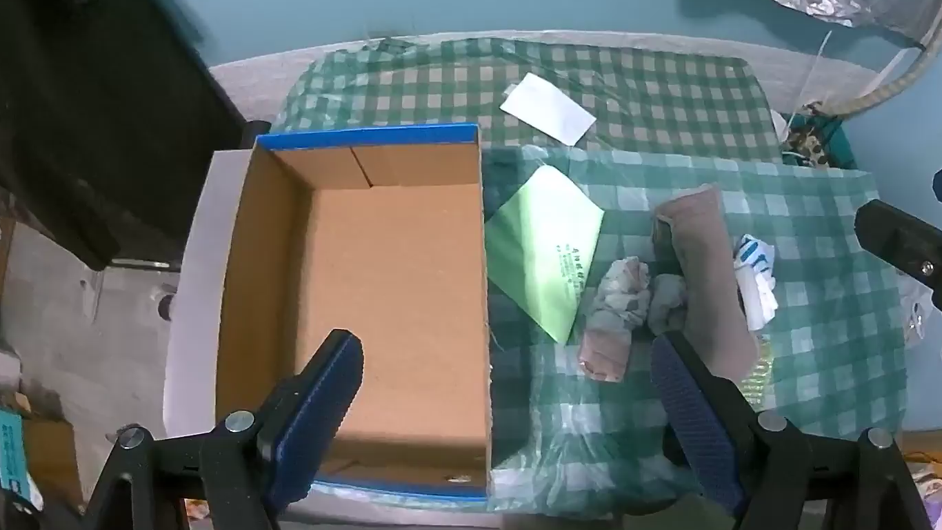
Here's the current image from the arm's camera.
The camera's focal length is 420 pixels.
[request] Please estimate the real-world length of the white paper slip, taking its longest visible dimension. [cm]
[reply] 18.5 cm
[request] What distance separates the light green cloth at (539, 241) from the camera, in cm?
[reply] 43.7 cm
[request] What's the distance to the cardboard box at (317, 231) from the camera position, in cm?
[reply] 43.4 cm
